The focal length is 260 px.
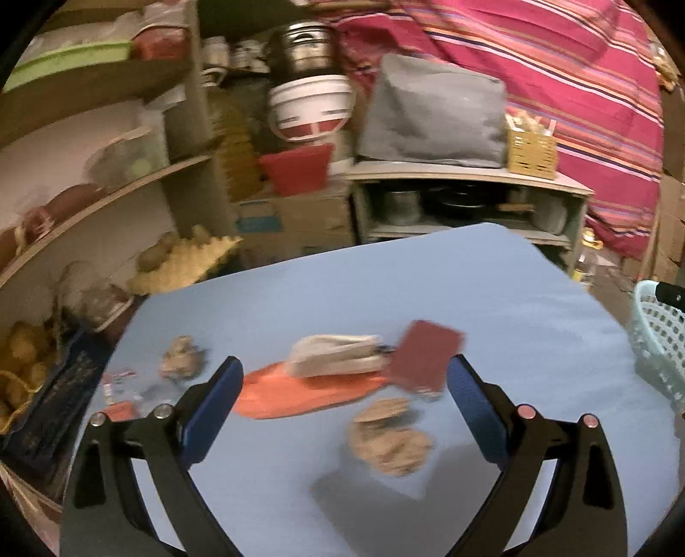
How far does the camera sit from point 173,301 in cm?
39.4

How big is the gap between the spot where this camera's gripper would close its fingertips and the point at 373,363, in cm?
9.4

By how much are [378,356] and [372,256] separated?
0.224 m

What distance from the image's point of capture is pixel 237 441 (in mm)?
190

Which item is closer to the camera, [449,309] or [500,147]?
[449,309]

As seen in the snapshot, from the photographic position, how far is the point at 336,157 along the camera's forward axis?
87.7 cm

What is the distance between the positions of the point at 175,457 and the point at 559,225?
99.9 centimetres

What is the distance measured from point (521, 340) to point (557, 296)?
114 mm

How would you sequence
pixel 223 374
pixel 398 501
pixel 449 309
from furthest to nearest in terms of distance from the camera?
1. pixel 449 309
2. pixel 398 501
3. pixel 223 374

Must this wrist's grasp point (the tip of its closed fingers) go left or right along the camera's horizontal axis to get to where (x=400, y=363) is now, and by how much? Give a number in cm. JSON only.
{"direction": "right", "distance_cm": 5.1}

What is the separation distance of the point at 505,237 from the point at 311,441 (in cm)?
44.7

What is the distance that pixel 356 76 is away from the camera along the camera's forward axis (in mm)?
858

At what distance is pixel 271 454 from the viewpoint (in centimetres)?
18.0

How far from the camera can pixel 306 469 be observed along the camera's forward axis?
167 mm

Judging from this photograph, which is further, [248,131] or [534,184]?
[248,131]

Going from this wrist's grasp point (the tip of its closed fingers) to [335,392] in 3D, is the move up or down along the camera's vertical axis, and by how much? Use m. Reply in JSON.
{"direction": "down", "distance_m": 0.063}

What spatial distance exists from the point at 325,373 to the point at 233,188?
0.751m

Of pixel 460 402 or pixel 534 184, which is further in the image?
pixel 534 184

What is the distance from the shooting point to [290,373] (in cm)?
20.1

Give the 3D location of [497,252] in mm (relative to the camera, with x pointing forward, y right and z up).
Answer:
(377, 253, 47)

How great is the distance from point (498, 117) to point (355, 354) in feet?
2.590

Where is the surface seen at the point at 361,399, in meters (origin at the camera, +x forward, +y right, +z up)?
(0.218, 0.016, -0.105)

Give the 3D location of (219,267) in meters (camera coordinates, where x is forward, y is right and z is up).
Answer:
(0.669, -0.339, 0.038)

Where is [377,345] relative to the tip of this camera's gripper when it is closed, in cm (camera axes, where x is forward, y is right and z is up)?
(8.8, 3.0, -1.9)

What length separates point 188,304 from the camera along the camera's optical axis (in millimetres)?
380

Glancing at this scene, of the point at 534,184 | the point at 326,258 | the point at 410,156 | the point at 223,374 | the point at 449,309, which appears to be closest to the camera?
the point at 223,374

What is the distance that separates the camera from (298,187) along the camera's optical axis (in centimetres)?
71.5
